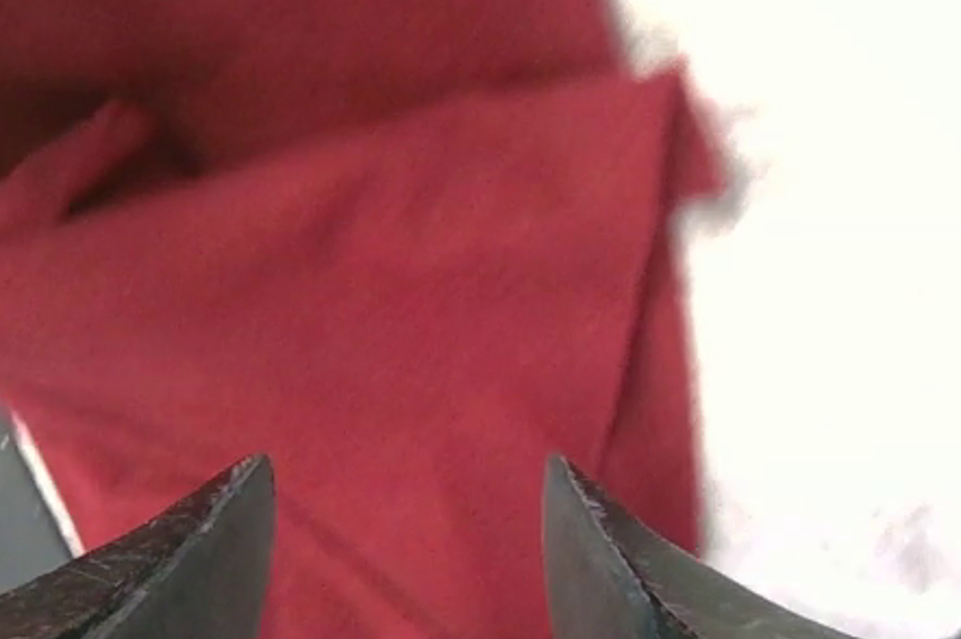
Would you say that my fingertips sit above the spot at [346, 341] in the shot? No.
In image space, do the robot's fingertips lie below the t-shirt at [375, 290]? Yes.
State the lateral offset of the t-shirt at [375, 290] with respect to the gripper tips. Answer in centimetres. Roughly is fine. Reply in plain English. With respect to the gripper tips, the lateral displacement of the t-shirt is 1 cm to the left.
